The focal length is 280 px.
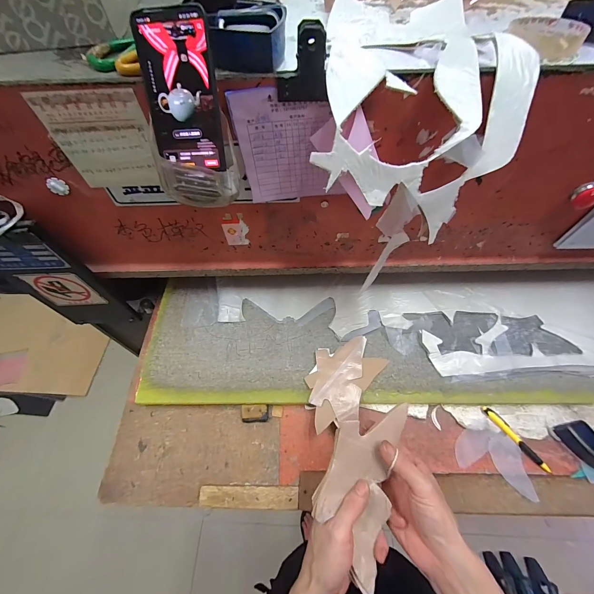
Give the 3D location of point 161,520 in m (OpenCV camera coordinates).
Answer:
(-0.620, 1.019, 1.282)

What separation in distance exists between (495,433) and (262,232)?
55.8cm

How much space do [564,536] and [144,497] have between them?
1.617 meters

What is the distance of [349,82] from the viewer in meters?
0.278

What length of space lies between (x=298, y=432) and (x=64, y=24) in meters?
0.697

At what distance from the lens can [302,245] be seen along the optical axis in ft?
1.730

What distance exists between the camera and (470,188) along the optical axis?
426mm

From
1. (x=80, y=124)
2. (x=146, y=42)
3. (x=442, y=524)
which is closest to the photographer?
(x=146, y=42)

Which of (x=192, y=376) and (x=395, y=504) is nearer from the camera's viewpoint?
(x=395, y=504)

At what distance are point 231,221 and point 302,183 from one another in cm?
14.4

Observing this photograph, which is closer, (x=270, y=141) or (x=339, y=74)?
(x=339, y=74)

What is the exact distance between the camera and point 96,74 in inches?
12.45

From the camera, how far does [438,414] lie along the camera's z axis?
0.538 meters

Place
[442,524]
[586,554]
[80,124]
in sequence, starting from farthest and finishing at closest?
1. [586,554]
2. [80,124]
3. [442,524]

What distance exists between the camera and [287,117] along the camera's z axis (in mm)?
336

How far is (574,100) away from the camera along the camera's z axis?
12.88 inches

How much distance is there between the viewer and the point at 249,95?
0.314 metres

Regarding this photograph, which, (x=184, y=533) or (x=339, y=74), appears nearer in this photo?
(x=339, y=74)

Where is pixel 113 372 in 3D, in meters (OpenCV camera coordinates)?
(-1.067, 0.437, 1.615)

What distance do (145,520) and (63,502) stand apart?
1.437ft

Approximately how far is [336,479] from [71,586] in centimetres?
189.2

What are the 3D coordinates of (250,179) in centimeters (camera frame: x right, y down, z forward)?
(-6.6, -16.8, 39.7)

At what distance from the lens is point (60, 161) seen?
382 millimetres
